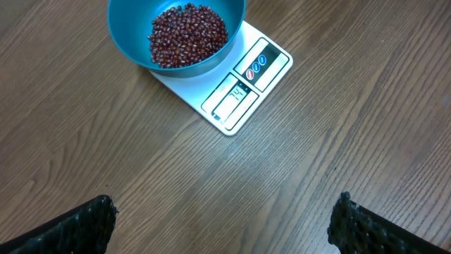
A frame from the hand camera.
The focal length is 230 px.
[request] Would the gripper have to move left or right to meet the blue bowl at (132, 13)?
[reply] left
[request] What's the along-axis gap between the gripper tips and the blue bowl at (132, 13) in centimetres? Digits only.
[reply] 27.2
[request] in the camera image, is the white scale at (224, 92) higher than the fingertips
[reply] yes
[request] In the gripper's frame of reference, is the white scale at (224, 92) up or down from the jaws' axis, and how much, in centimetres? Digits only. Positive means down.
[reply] 2.7
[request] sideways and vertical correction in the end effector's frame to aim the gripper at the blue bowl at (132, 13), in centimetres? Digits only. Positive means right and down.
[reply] (-12.7, -7.5)
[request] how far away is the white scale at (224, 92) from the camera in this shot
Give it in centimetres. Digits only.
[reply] 32.8
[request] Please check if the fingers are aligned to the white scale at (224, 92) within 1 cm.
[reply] no
